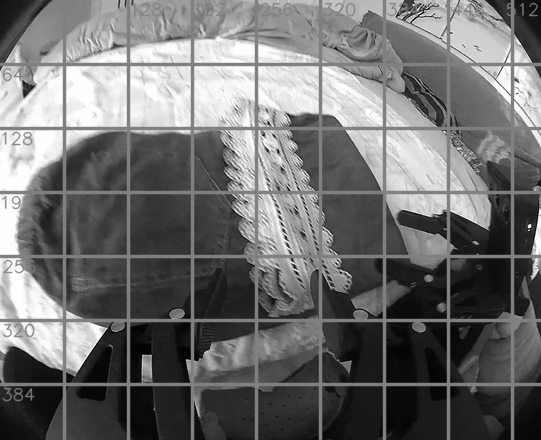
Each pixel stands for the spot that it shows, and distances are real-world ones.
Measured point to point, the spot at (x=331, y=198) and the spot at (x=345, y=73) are 67.4 cm apart.
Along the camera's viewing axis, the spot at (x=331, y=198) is 19.5 cm out.
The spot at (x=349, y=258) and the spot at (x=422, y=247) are 15.4 cm apart.
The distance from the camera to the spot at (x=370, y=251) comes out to 17.9 cm.
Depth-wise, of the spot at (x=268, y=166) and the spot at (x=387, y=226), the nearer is the spot at (x=268, y=166).
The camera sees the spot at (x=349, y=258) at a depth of 16.7 cm.
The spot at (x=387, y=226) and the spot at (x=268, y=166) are 14.3 cm apart.
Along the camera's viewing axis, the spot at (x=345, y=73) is 57.0 cm out.
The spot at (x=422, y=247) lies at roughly 22.7 cm from the camera.
